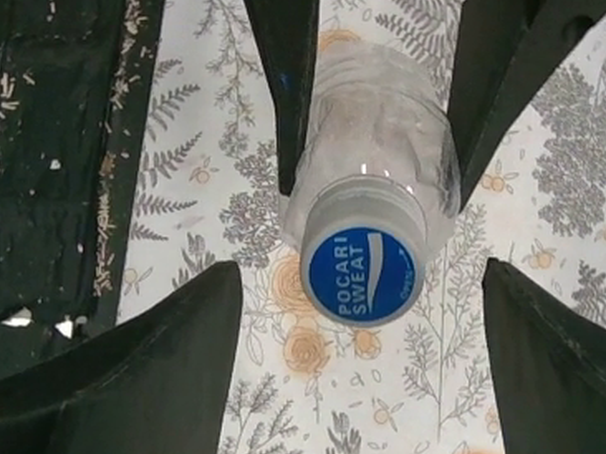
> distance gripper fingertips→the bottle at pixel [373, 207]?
16 mm
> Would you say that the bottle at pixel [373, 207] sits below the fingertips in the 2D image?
no
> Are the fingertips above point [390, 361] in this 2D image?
yes
